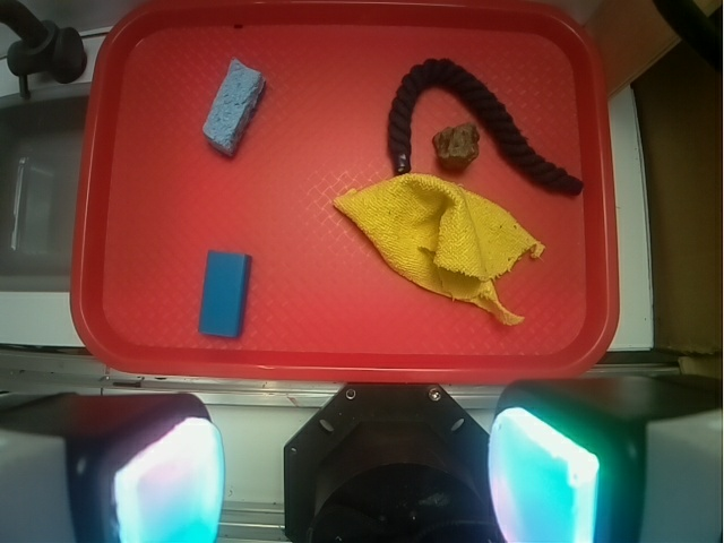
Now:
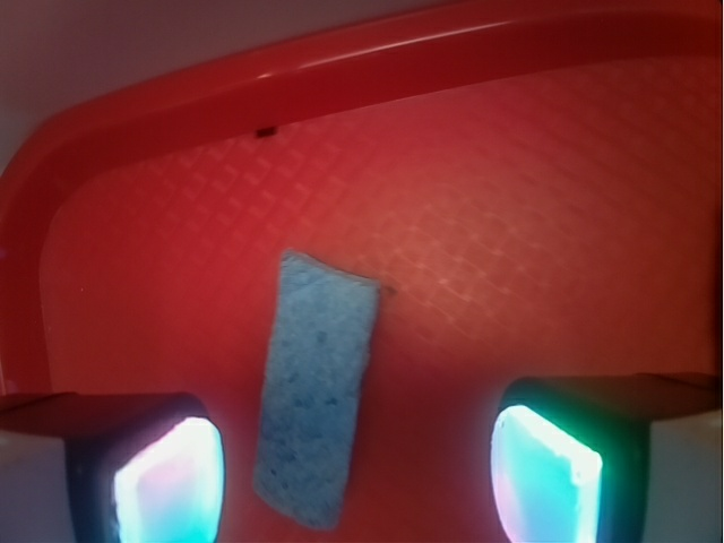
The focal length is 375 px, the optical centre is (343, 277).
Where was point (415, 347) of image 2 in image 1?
[270, 106]
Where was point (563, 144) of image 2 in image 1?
[344, 49]
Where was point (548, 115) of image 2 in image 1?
[342, 38]
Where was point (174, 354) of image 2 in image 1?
[176, 92]
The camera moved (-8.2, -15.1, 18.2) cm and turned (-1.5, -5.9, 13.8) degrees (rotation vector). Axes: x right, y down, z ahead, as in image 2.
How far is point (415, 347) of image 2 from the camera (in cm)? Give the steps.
In image 1: (270, 106)
Lens distortion: small
With the camera's turn undone = (270, 106) rotated by (1.5, 5.9, -13.8) degrees = (269, 115)
Disparity in y = 115 - 347 = -232 px
Pixels from centre = 115 - 277 = -162 px
Depth = (focal length * move down - pixels from centre * move ahead) / disparity = (375 * (-15.1) - (-162) * 18.2) / (-232) = (-5662.5 - (-2948.4)) / (-232) = -2714.1 / (-232) = 11.7 cm
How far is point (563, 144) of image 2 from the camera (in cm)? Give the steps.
In image 1: (344, 49)
Lens distortion: too large to triangulate
Depth by eye: about 11.1 cm
